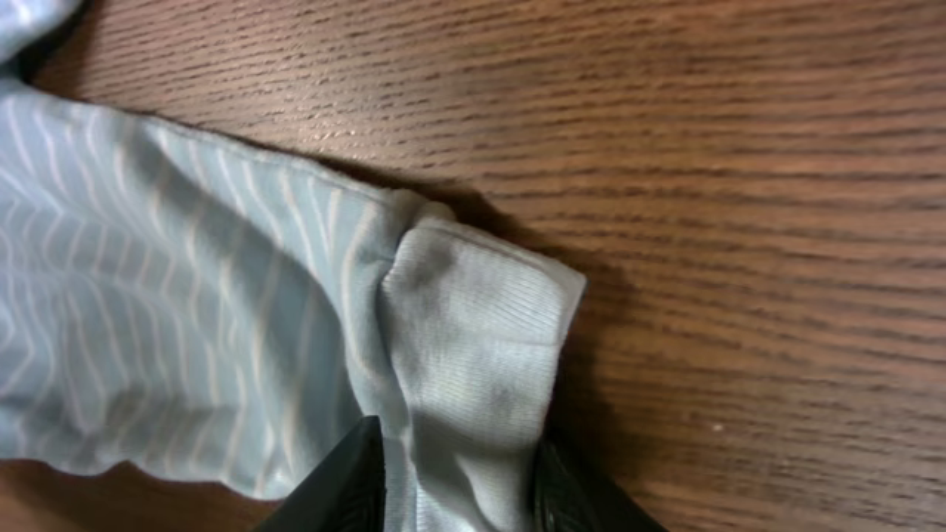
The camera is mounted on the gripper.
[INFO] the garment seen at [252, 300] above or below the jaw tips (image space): Above.
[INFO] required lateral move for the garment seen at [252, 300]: Left.
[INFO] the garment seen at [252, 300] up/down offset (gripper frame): Up 15 mm.
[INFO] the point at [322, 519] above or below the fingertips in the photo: Below.
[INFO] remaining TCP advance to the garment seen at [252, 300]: 29 mm.
